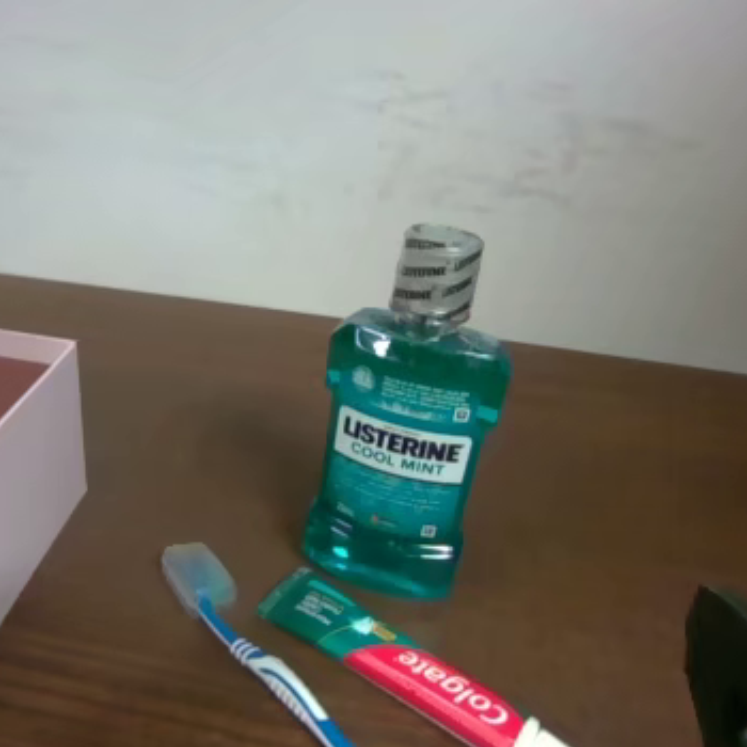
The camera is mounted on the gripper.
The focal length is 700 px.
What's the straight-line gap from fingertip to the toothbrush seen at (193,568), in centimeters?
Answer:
24.6 centimeters.
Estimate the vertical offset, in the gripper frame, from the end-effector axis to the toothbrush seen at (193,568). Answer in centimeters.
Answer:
Down: 14.6 centimeters.
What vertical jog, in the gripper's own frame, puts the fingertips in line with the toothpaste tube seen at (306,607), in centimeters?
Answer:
Down: 15.1 centimeters.
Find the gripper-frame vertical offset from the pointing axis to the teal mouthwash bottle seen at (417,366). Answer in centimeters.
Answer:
Down: 3.8 centimeters.
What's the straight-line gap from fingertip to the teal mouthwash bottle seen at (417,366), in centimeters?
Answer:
19.3 centimeters.
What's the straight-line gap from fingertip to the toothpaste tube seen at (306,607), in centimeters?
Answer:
22.8 centimeters.
